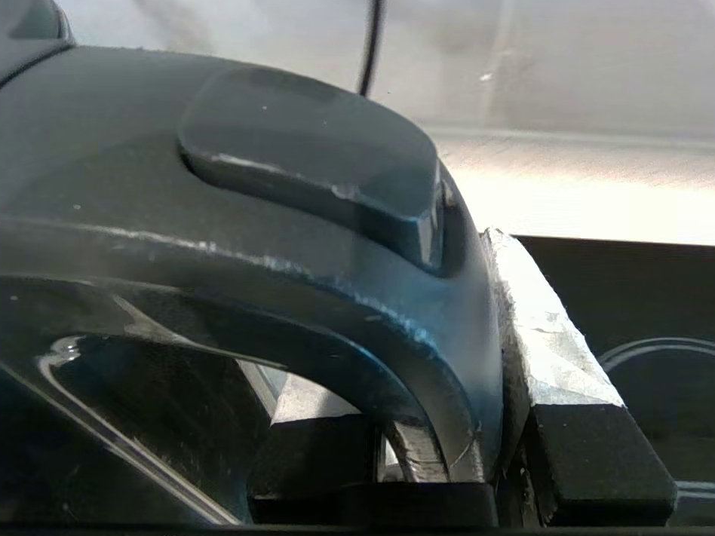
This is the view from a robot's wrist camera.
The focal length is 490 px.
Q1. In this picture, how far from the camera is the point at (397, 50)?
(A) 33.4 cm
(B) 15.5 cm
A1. (A)

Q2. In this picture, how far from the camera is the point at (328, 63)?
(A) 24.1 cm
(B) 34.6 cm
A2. (B)

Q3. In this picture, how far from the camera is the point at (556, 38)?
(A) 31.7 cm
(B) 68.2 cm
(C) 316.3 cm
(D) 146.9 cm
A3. (A)

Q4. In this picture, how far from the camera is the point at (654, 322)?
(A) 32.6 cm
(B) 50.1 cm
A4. (A)

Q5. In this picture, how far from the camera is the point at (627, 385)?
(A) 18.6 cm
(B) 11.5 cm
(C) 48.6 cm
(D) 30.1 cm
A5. (D)

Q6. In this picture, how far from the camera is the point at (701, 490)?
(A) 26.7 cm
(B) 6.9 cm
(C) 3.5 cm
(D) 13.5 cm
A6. (A)

